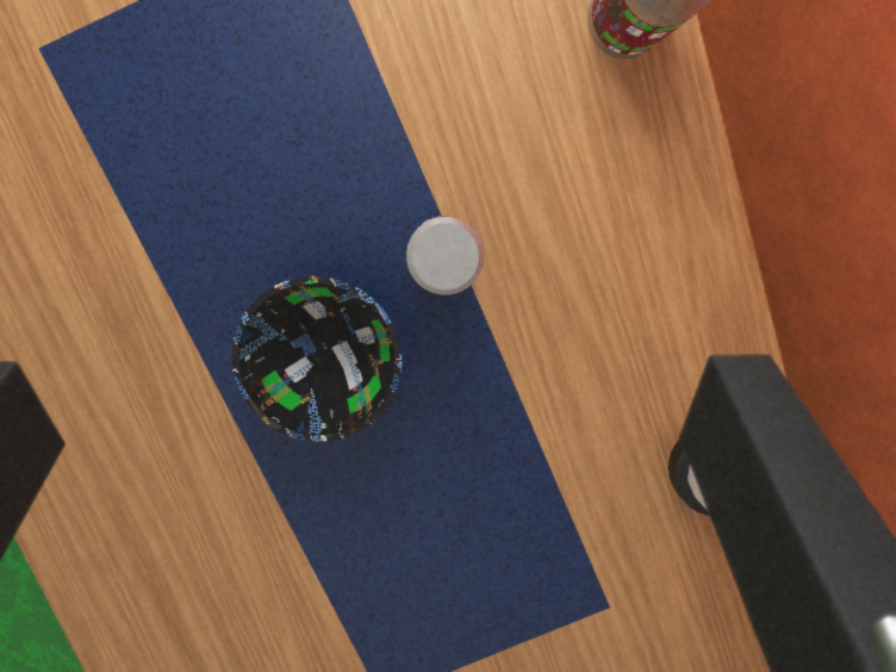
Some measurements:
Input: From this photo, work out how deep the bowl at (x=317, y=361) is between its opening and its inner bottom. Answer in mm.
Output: 67
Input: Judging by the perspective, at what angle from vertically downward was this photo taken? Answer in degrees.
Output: 11
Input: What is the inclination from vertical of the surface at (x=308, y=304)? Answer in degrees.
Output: 37
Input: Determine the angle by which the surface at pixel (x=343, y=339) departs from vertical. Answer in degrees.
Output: 90
